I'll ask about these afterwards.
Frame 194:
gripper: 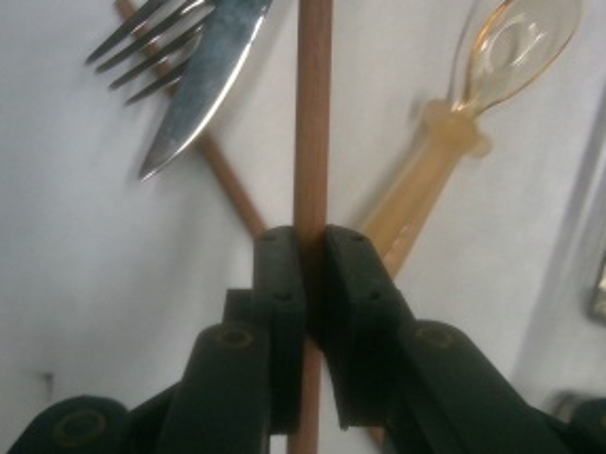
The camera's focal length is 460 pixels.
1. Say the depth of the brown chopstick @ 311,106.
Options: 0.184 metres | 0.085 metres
0.085 metres
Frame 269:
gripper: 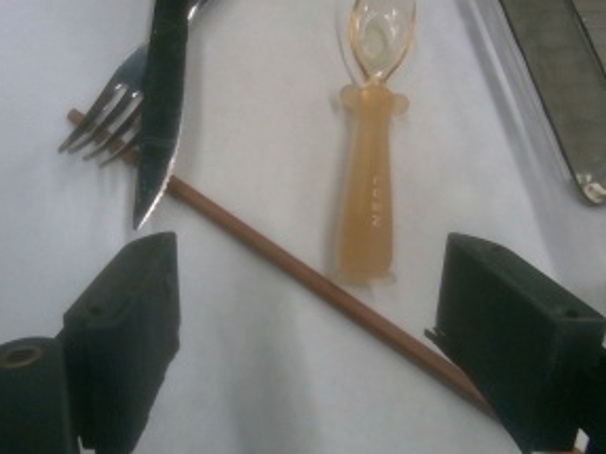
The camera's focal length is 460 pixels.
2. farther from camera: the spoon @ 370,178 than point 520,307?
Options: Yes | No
Yes
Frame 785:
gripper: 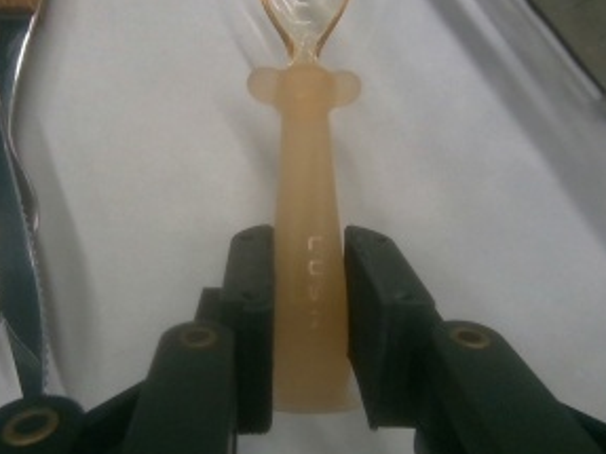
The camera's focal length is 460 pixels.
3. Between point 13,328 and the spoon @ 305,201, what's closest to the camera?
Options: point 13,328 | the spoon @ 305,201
the spoon @ 305,201
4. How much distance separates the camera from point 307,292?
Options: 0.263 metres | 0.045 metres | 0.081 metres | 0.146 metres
0.081 metres
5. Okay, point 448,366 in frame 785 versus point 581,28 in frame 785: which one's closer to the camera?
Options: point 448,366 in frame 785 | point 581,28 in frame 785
point 448,366 in frame 785
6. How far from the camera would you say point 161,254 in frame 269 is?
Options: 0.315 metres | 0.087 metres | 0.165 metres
0.087 metres
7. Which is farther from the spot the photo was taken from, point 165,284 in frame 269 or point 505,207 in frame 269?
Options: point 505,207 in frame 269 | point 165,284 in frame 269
point 505,207 in frame 269
